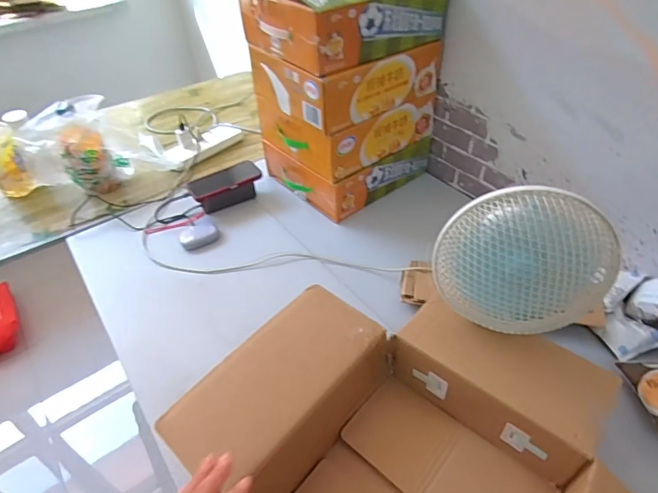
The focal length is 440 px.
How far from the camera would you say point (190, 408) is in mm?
529

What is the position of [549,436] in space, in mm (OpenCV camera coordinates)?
(256, 222, 510)

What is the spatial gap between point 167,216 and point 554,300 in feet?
2.636

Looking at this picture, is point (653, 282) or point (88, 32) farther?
point (88, 32)

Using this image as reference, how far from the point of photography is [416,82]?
0.908 m

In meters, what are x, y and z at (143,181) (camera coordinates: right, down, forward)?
(-0.479, -0.168, 1.128)

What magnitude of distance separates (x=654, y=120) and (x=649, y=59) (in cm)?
8.7

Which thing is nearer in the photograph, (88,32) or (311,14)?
(311,14)

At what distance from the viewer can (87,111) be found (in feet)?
3.265

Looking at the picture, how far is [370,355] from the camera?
60.7cm

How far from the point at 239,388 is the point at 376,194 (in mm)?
587

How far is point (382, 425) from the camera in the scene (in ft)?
2.002

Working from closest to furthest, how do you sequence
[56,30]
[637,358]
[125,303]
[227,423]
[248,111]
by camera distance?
[227,423], [637,358], [125,303], [248,111], [56,30]

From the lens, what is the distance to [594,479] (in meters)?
0.465

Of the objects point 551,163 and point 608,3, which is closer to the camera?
point 608,3

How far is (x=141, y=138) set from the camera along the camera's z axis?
114.1 cm

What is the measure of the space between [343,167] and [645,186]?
0.519 metres

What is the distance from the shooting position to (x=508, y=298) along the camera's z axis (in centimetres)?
52.6

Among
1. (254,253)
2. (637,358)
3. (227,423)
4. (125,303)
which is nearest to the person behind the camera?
(227,423)

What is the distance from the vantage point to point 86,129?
1.003m

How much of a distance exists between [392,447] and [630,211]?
1.836 feet

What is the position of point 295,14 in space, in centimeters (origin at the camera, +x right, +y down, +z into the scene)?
(-5.7, -39.1, 73.9)

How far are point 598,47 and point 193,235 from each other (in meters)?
0.812
